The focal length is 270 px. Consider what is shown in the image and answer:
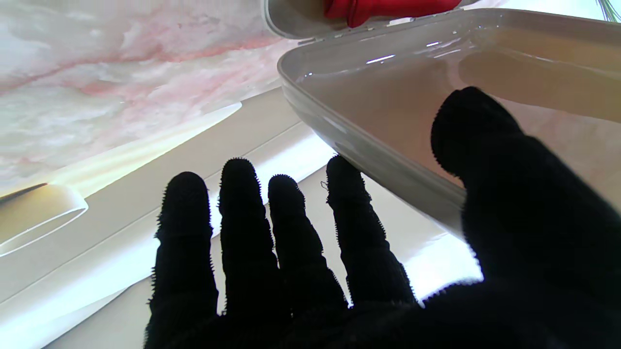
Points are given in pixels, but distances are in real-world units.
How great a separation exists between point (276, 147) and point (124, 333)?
331 millimetres

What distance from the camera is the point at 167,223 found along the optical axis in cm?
10.0

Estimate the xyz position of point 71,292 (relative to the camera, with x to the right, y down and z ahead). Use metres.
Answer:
(-0.313, 0.153, 0.340)

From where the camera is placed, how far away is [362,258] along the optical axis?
0.338 feet

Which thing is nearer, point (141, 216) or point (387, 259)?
point (387, 259)

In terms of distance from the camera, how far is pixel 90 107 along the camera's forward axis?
10.11 inches

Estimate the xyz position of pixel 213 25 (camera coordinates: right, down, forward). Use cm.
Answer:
(-8.5, -12.9, 22.9)

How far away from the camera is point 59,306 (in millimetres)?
337

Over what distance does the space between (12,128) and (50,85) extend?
7.3 centimetres

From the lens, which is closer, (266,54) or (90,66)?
(90,66)

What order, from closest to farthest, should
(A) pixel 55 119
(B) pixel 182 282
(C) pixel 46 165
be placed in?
(B) pixel 182 282
(A) pixel 55 119
(C) pixel 46 165

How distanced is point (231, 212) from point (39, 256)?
0.406 m

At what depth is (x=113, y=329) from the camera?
347 mm

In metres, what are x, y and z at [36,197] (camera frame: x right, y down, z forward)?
(-0.365, 0.030, 0.346)

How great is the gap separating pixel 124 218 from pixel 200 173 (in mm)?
116

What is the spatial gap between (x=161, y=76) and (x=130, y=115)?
0.263ft

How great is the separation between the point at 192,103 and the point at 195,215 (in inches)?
11.44

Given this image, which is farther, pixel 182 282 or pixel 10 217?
pixel 10 217

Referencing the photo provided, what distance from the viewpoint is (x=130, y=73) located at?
0.238 meters

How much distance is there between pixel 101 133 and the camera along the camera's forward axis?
0.315 m

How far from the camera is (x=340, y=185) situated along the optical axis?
12.1 centimetres

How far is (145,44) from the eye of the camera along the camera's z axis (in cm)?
21.3

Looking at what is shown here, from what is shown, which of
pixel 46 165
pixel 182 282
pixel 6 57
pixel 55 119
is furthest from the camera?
pixel 46 165
